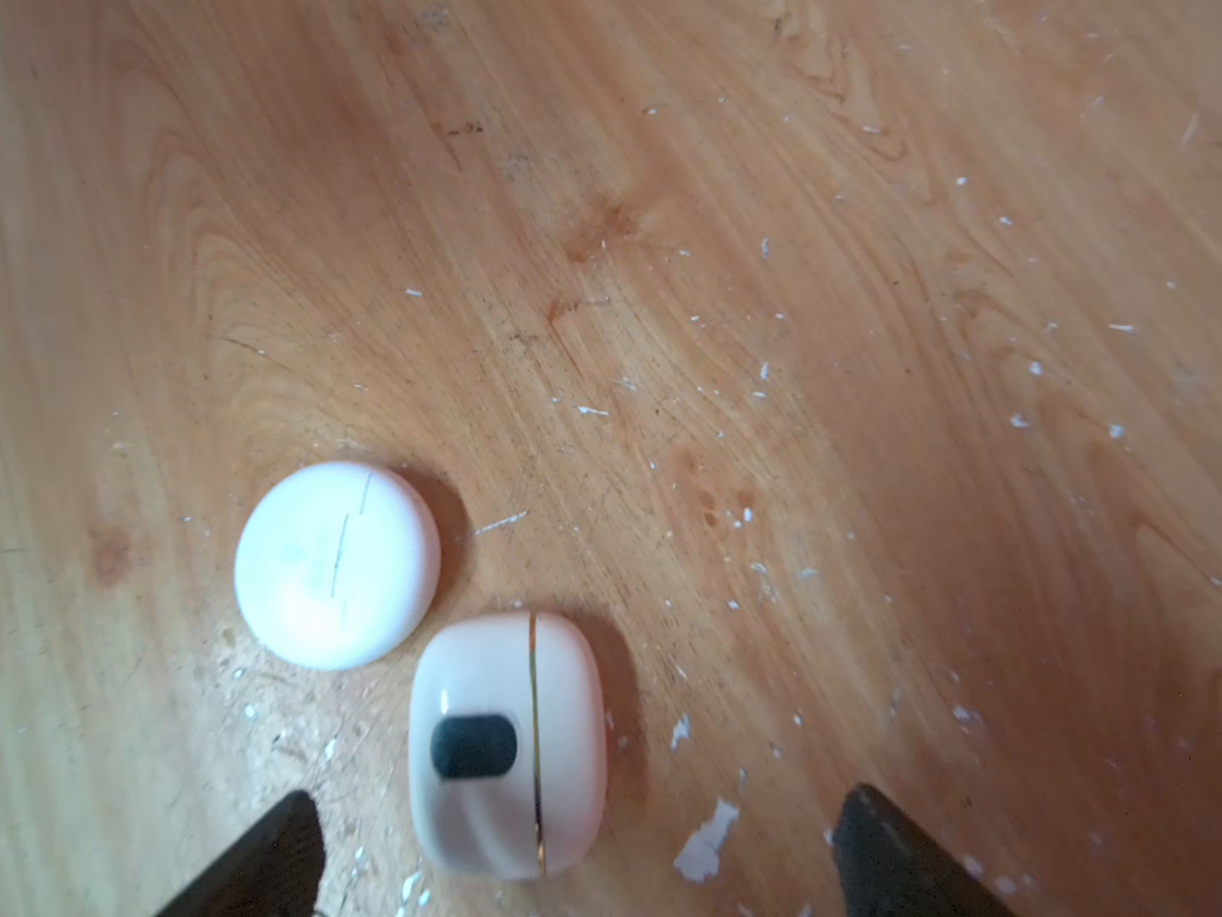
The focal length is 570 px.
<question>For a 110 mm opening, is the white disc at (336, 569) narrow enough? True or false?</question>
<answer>true</answer>
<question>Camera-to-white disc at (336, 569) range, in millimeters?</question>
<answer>137 mm</answer>
